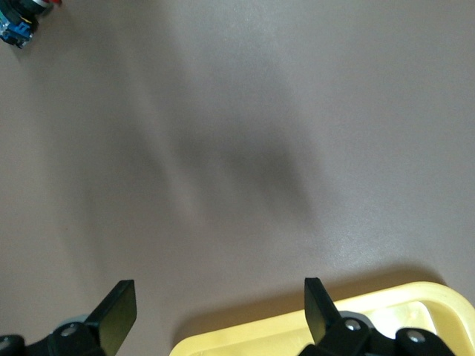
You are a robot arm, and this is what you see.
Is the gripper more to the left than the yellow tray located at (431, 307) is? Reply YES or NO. YES
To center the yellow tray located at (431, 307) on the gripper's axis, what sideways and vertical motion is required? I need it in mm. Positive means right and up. (169, -54)
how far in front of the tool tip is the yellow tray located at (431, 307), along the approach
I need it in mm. 63
